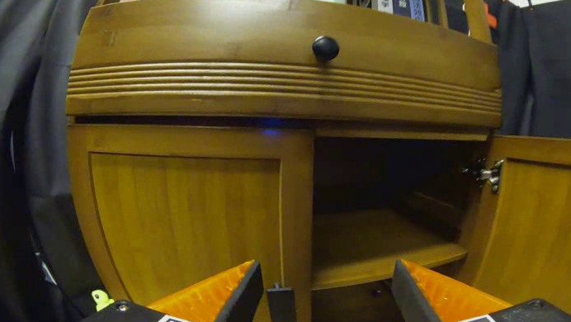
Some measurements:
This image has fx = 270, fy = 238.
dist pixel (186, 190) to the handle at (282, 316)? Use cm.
A string stretched from pixel (186, 190) to the handle at (282, 316) would measure 19.8 centimeters.
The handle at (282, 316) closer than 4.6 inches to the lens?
nope
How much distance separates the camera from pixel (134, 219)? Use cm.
Measured from the camera, pixel (134, 219) is 25.7 centimeters away.
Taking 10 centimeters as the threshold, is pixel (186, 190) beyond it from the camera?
yep
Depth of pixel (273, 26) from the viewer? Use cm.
The camera is separated from pixel (273, 26) by 22.8 centimeters.
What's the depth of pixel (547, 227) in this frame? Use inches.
Pixel (547, 227) appears at a camera distance of 6.9 inches.
